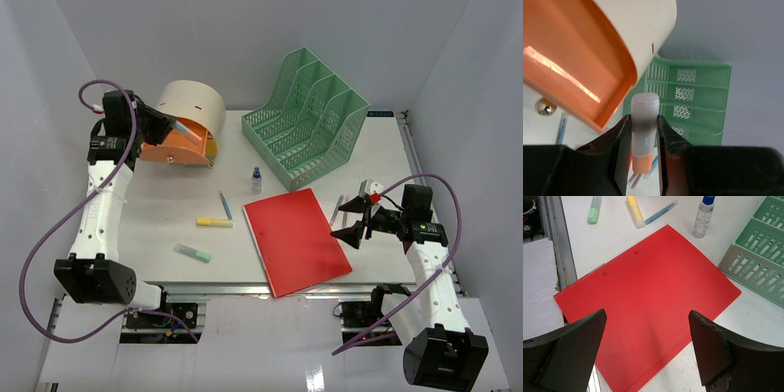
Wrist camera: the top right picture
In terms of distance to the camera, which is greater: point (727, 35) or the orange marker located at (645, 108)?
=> Point (727, 35)
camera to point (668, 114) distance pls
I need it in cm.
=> 73.8 cm
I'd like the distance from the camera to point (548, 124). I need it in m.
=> 0.382 m
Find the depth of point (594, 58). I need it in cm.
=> 26.0 cm
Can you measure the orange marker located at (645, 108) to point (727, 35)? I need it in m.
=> 0.455 m
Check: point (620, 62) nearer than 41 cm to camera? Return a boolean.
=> True
